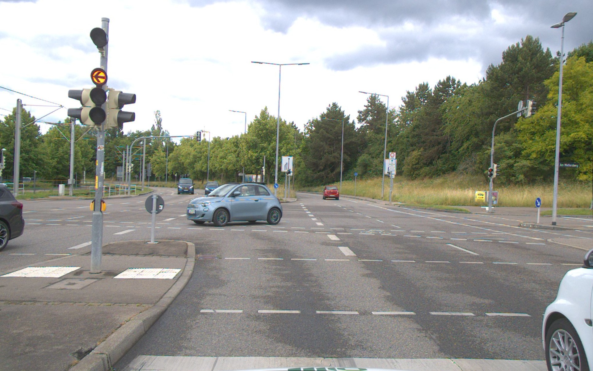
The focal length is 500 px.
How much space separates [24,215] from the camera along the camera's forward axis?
35.6 feet

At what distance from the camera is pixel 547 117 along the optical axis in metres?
47.6

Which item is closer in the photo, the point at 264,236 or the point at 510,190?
the point at 264,236

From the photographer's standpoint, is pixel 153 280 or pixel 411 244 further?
pixel 411 244

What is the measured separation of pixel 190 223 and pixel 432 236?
891 centimetres

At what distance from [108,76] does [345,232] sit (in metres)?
9.81

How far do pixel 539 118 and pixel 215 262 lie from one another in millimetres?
47045

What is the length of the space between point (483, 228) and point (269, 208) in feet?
26.5

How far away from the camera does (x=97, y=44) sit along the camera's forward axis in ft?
25.0

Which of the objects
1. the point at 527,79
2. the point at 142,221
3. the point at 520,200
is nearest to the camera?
the point at 142,221

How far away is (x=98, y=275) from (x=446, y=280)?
220 inches

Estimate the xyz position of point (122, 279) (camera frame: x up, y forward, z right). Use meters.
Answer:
(-1.39, 7.44, -2.67)

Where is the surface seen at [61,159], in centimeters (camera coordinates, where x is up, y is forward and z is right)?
(331, 7681, -3699)

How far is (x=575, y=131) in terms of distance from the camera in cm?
4550

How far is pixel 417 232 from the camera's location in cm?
1676

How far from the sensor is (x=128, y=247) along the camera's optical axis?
34.8 ft

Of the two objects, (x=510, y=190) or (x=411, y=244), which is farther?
(x=510, y=190)

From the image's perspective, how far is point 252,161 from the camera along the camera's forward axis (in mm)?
61606

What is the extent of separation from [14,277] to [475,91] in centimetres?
6572

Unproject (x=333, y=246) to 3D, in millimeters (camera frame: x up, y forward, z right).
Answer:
(-1506, 12340, 795)

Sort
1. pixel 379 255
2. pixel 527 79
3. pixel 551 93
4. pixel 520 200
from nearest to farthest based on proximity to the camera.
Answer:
pixel 379 255, pixel 520 200, pixel 551 93, pixel 527 79

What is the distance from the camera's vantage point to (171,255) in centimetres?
1007

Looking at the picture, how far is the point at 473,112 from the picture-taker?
213 ft
